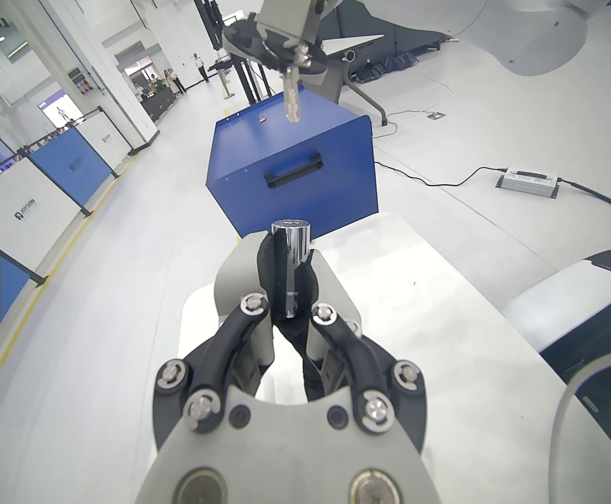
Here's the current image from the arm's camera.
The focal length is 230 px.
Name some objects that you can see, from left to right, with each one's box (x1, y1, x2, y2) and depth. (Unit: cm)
1. blue partition panel: [30, 128, 110, 206], 341.1 cm
2. white partition panel: [76, 112, 131, 169], 429.8 cm
3. blue metal box: [206, 89, 378, 238], 53.5 cm
4. black bag: [355, 52, 419, 83], 331.1 cm
5. silver power adapter: [496, 168, 559, 198], 121.2 cm

